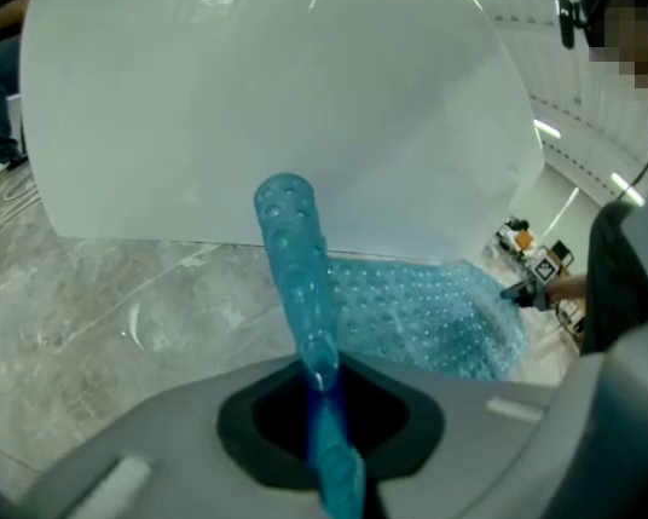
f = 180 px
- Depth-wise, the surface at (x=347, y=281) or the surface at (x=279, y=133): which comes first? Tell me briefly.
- The surface at (x=279, y=133), I think.
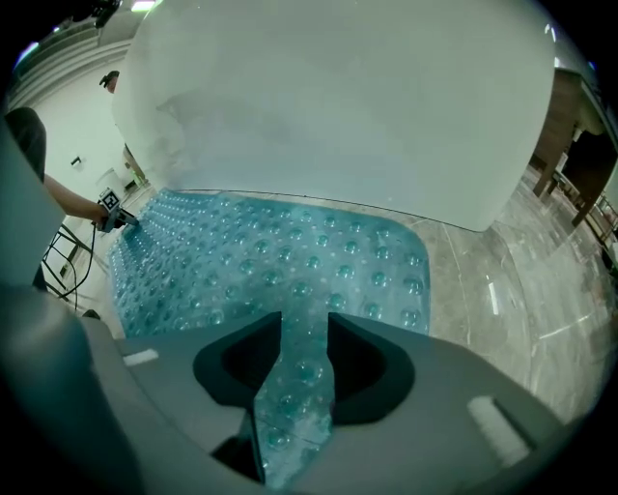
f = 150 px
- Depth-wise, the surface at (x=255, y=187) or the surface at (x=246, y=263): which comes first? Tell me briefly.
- The surface at (x=246, y=263), I think.
